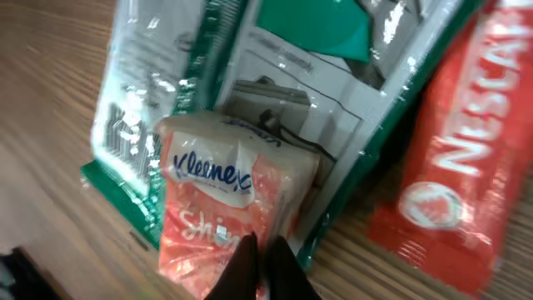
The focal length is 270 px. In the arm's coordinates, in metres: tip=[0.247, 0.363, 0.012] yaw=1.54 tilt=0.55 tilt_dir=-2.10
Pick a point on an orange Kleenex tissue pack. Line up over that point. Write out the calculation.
Orange Kleenex tissue pack: at (225, 200)
Where the gripper would land: (276, 235)
Gap right in the picture: about -0.010 m
Gap up in the picture: about 0.020 m
Picture right, in the arm's axes = (cos(yaw), sin(yaw)) = (cos(1.54), sin(1.54)) = (0.031, 1.000)
Picture up, in the arm's axes = (-sin(yaw), cos(yaw)) = (-1.000, 0.031)
Move = gap right * picture right + gap up * picture up = -0.010 * (0.031, 1.000) + 0.020 * (-1.000, 0.031) = (-0.020, -0.009) m
Target = tip + move = (0.247, 0.363) + (-0.020, -0.009) = (0.227, 0.354) m
Distance to move = sqrt((-0.020)^2 + (-0.009)^2) = 0.022 m
Already lined up (within 0.02 m)? 0.022 >= 0.02, so no
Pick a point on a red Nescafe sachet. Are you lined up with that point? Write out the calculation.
Red Nescafe sachet: at (466, 158)
Where the gripper would land: (276, 235)
Gap right in the picture: about 0.055 m
Gap up in the picture: about 0.037 m
Picture right, in the arm's axes = (cos(yaw), sin(yaw)) = (cos(1.54), sin(1.54)) = (0.031, 1.000)
Picture up, in the arm's axes = (-sin(yaw), cos(yaw)) = (-1.000, 0.031)
Move = gap right * picture right + gap up * picture up = 0.055 * (0.031, 1.000) + 0.037 * (-1.000, 0.031) = (-0.035, 0.056) m
Target = tip + move = (0.247, 0.363) + (-0.035, 0.056) = (0.212, 0.419) m
Distance to move = sqrt((-0.035)^2 + 0.056^2) = 0.066 m
Lined up (within 0.02 m)? 0.066 >= 0.02, so no
